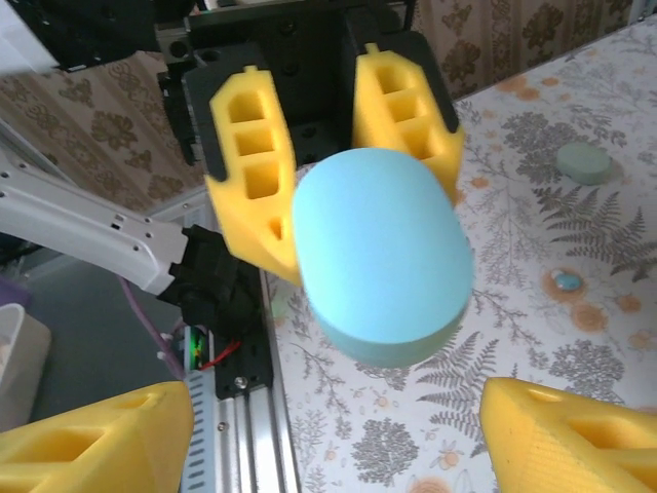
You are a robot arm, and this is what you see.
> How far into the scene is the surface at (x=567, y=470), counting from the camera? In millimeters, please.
62
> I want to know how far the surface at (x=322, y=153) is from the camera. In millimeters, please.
180
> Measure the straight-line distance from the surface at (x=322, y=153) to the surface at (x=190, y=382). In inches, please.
16.4
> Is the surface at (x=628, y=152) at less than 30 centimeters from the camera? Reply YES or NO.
NO
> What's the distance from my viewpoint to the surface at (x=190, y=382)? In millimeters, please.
495
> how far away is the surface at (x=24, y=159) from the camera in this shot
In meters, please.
0.574
